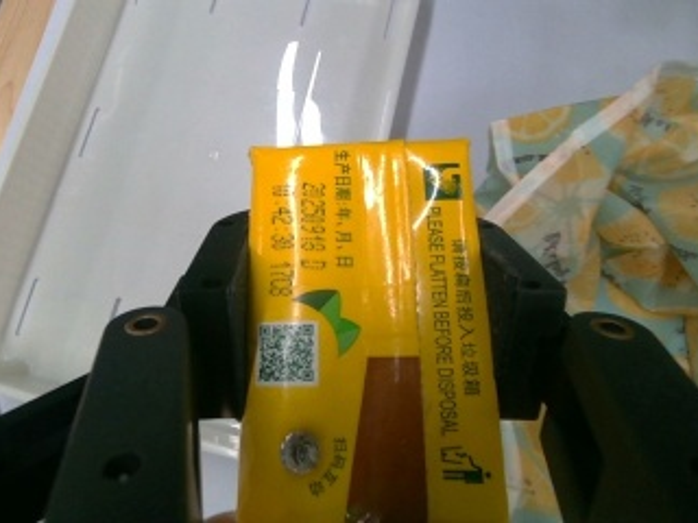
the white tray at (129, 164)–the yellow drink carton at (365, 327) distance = 26 cm
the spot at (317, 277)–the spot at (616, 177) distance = 22 cm
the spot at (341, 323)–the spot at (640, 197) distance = 21 cm
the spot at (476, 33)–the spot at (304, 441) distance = 30 cm
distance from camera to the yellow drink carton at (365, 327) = 9 cm
